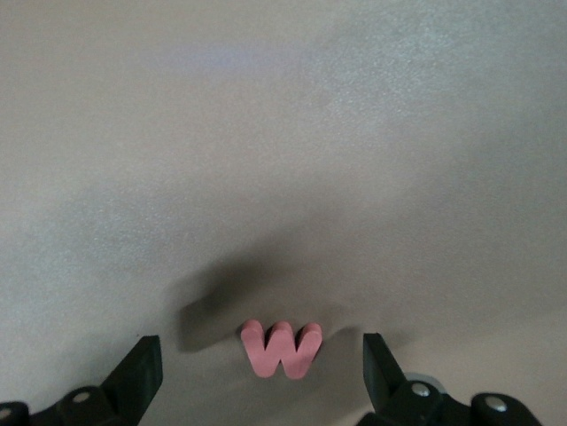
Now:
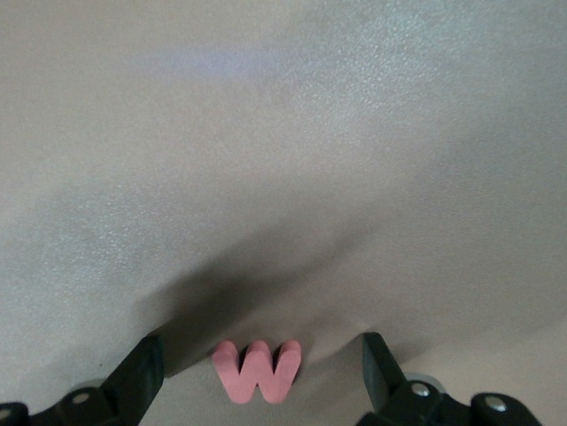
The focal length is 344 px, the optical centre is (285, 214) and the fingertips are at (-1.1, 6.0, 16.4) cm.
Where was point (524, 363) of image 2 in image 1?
[524, 357]
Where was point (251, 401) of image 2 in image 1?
[273, 376]
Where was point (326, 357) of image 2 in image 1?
[342, 339]
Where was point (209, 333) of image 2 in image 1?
[232, 315]
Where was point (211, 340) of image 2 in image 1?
[236, 320]
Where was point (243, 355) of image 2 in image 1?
[269, 333]
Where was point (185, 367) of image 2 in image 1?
[212, 343]
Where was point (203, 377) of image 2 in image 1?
[230, 352]
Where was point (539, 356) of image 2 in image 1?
[538, 351]
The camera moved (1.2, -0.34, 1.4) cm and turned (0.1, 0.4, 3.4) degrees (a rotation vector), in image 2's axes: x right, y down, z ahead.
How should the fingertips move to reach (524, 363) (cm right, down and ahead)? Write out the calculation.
In image 1: (524, 357)
Lens distortion: small
Corrected for the turn = (524, 357) rotated by (-0.1, -0.4, -3.4) degrees = (529, 343)
Disparity in y = 343 - 363 = -20 px
Pixels from centre = 343 - 214 = 129 px
Depth = (focal length * move down - pixels from centre * move ahead) / disparity = (344 * (-0.34) - 129 * 1.4) / (-20) = (-116.96 - 180.6) / (-20) = -297.56 / (-20) = 14.9 cm
Right of the camera ≈ 10.5 cm
Down from the camera ≈ 6.5 cm
Offset = (right, down, depth) - fingertips = (10.5, 6.5, 14.9) - (-1.1, 6.0, 16.4) = (11.6, 0.5, -1.5) cm
Would the fingertips close on that exact spot? no
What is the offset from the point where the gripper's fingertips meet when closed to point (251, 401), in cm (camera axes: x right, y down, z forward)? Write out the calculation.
In image 1: (273, 376)
Lens distortion: small
Corrected for the turn = (273, 376) rotated by (-0.1, -0.4, -3.4) degrees = (280, 377)
Disparity in x = 280 - 251 = 29 px
Pixels from centre = 280 - 285 = -5 px
Depth = (focal length * move right - pixels from centre * move ahead) / disparity = (344 * 1.2 - (-5) * 1.4) / 29 = (412.8 - (-7)) / 29 = 419.8 / 29 = 14.5 cm
Right of the camera = (x - centre x) * depth / focal length = (251 - 285) * 14.5 / 344 = -1.4 cm
Down from the camera = (y - centre y) * depth / focal length = (401 - 214) * 14.5 / 344 = 7.9 cm
Offset = (right, down, depth) - fingertips = (-1.4, 7.9, 14.5) - (-1.1, 6.0, 16.4) = (-0.3, 1.9, -1.9) cm
Would the fingertips close on that exact spot? maybe
